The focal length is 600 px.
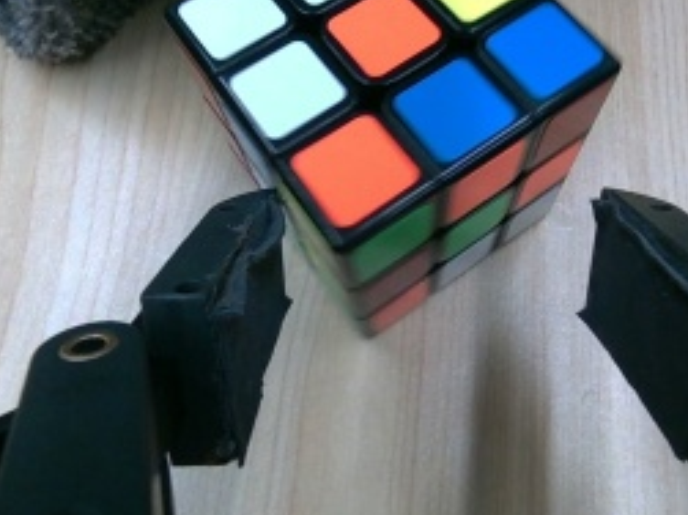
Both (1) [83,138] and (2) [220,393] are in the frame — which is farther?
(1) [83,138]

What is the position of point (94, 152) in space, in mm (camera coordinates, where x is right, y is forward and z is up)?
(-66, 163, 28)

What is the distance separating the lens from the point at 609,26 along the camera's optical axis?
161 mm

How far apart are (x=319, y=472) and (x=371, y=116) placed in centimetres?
7.7

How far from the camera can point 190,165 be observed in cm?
15.9

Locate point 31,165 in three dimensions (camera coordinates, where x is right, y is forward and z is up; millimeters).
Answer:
(-82, 164, 24)

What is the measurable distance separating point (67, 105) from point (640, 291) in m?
0.154

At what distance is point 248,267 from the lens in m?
0.082

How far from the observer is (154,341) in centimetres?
7.3

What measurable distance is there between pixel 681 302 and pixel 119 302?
122mm

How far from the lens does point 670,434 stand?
81 mm

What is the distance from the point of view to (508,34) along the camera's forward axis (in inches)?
3.37

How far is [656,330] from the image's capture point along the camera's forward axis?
0.080 m

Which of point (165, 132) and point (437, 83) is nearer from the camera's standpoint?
point (437, 83)

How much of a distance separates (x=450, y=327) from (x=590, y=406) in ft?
0.115

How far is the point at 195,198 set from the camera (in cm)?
15.5

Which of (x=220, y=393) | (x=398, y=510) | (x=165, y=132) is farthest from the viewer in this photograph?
(x=165, y=132)

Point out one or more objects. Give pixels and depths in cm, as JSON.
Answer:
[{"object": "cube", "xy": [407, 97], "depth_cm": 9.2}]
